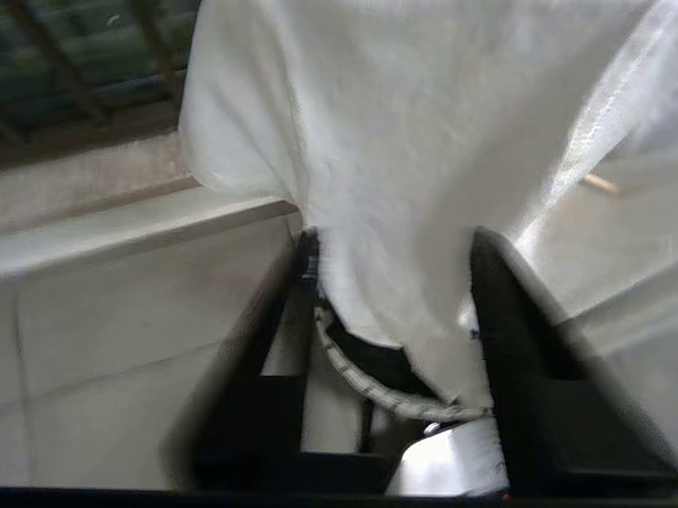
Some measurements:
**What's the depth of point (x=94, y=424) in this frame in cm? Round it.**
91 cm from the camera.

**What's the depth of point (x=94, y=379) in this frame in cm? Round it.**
95 cm from the camera.

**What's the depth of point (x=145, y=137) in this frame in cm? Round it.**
82 cm from the camera.

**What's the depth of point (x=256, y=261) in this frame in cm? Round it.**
105 cm from the camera.

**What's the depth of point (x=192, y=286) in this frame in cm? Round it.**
103 cm from the camera.

